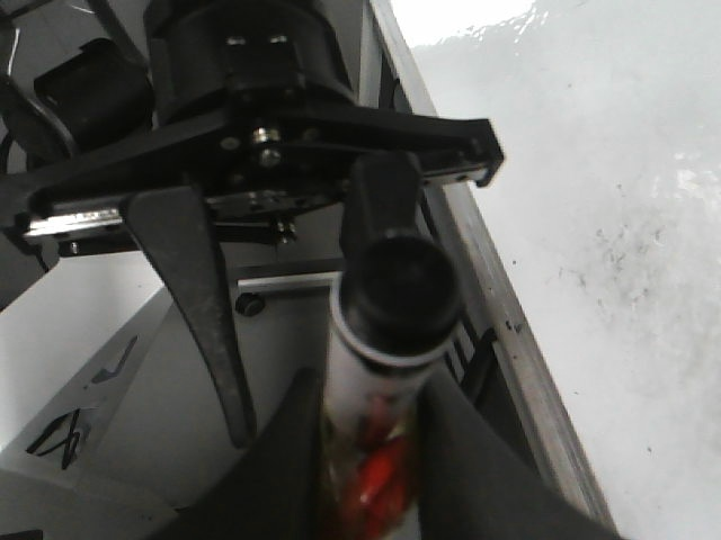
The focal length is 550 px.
Point 419,75 or point 245,465: which one is farther away from the camera?
Answer: point 419,75
Give me the range from the camera to point 297,313. (Unit: centimetres)
Answer: 137.6 cm
How far away from the viewer does point 545,221 sit? (Unit: centimetres)
Answer: 33.1 cm
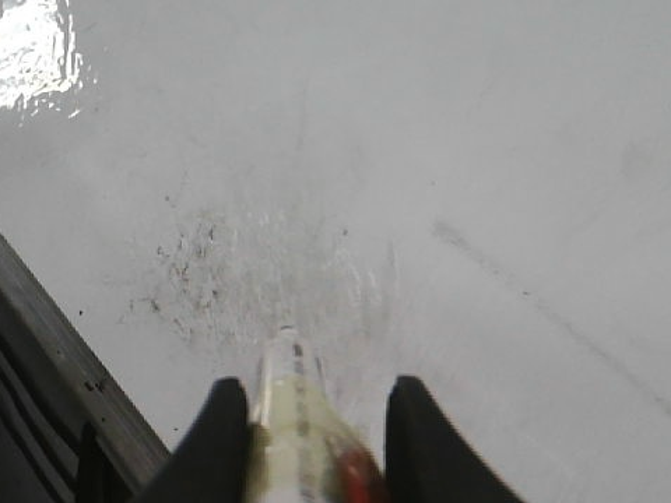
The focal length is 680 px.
Point 455,387 or point 45,350: which one is farther away from the camera?
Answer: point 45,350
Give me the range from the camera to point 371,152. (Unit: centimetres)
Answer: 29.8 cm
How far away from the viewer does point 344,211 sit? (Unit: centimetres)
Answer: 29.5 cm
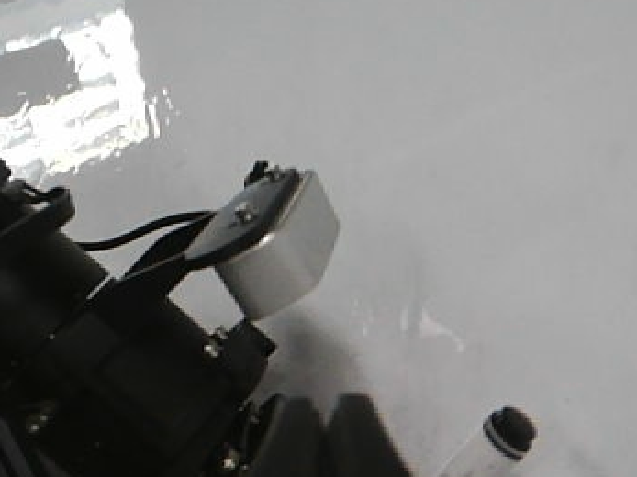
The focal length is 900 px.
Point 628,116 or point 309,193: which one is farther away from the camera?
Answer: point 628,116
Give me the range from the camera to point 276,4. (Unit: centimetres)
Answer: 49.7 cm
How far away from the viewer does point 245,257 sit? (Unit: centimetres)
Answer: 25.8 cm
